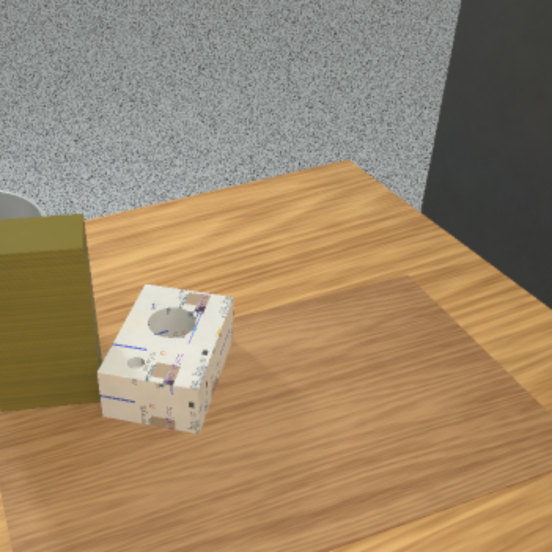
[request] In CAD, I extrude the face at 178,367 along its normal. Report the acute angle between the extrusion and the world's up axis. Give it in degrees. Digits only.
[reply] 0
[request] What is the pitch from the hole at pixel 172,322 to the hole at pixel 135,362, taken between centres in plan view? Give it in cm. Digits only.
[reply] 5.6
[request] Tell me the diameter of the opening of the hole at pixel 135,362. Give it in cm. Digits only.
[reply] 1.4
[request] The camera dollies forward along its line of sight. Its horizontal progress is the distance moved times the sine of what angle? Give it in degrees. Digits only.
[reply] 55
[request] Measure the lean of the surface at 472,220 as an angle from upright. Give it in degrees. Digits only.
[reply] 0
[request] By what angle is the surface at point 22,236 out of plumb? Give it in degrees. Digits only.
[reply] 90
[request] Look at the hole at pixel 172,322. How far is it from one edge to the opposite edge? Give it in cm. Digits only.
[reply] 4.0
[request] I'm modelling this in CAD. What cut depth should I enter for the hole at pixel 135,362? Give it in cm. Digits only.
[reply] 0.9
